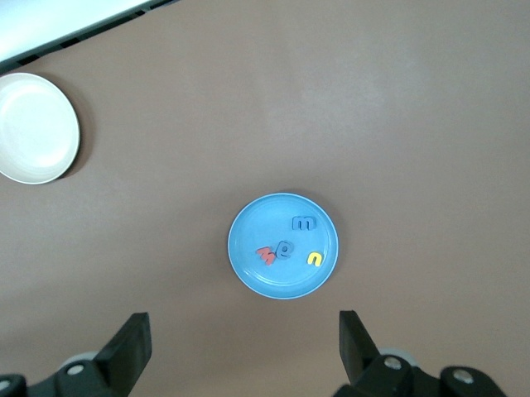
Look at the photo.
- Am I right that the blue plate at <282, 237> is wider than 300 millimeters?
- No
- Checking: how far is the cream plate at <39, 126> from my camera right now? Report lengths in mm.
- 593 millimeters
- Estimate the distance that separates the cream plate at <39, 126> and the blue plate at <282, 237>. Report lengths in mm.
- 500 millimeters
